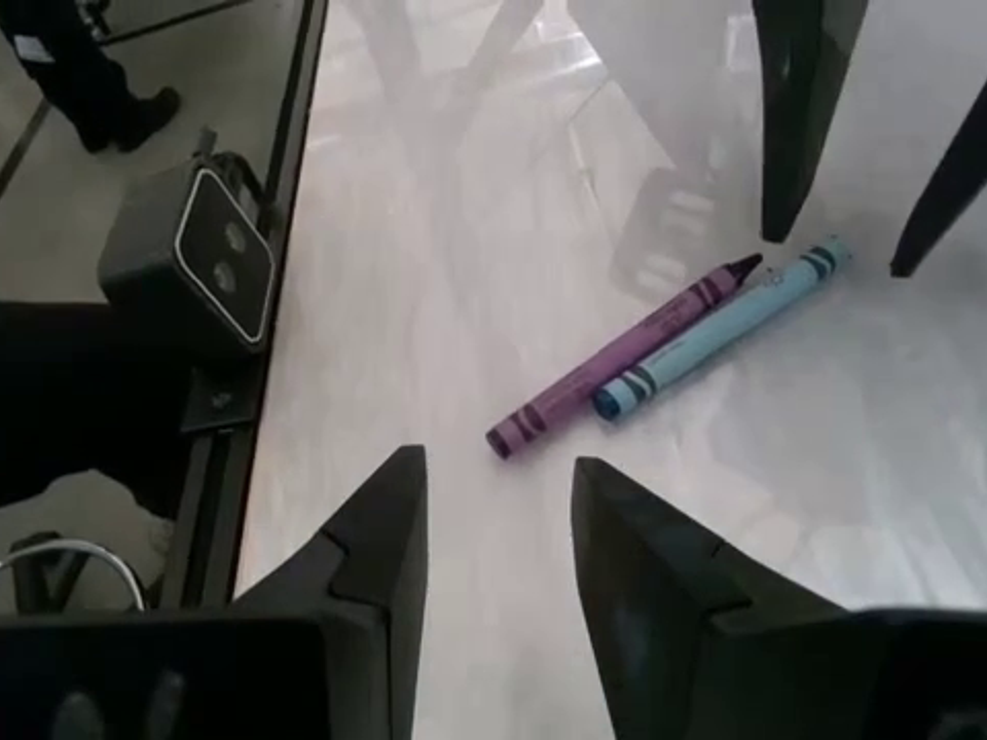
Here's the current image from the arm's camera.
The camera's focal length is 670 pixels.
After turning this image a quarter turn counterclockwise, is the purple crayon at column 564, row 399 below or above the pale teal-blue crayon at column 796, row 280?
below
Were the photo printed and hung upside down on a wall, which of the purple crayon at column 564, row 399 or the pale teal-blue crayon at column 796, row 280 would be seen nearer the floor?
the pale teal-blue crayon
Which half, top or bottom, does the pale teal-blue crayon at column 796, row 280 occupy after the frame is given a three-quarter turn anticlockwise?
bottom
